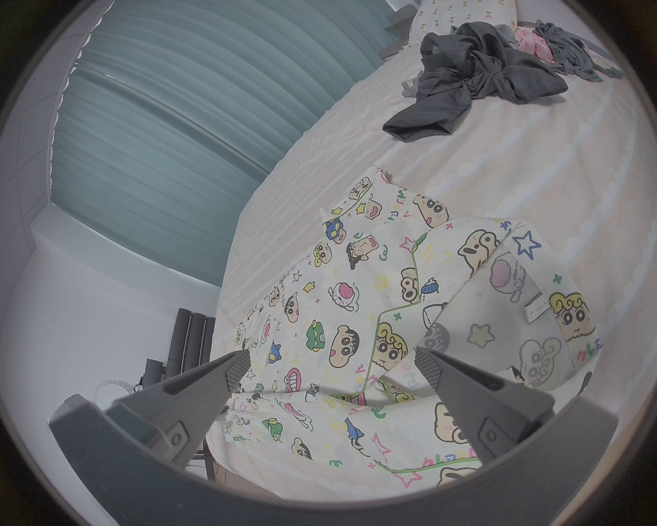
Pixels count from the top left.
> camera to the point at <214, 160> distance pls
The depth is 112.7 centimeters.
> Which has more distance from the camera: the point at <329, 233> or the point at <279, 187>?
The point at <279, 187> is more distant.
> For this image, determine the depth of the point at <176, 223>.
About 141.4 centimeters from the camera.
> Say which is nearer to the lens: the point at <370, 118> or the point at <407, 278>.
The point at <407, 278>, by the look of it.
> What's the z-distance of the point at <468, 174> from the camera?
I'd say 17.2 centimeters.
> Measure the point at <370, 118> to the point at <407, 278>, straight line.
Around 49.1 centimeters.
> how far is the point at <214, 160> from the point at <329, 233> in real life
~143.5 centimeters
